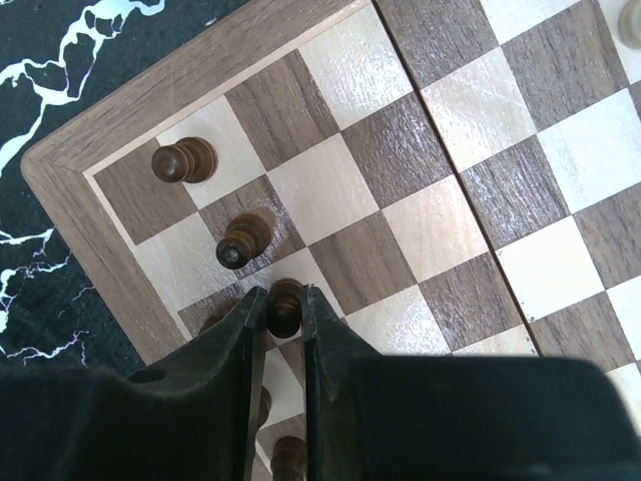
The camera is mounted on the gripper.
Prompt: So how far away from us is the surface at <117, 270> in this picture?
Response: It's 0.169 m away.

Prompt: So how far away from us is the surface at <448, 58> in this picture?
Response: It's 0.141 m away.

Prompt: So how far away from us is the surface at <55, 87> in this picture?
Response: It's 0.178 m away.

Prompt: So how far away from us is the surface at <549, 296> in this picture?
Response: It's 0.157 m away.

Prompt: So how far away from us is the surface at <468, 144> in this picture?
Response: It's 0.147 m away.

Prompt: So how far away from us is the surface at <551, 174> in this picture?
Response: It's 0.147 m away.

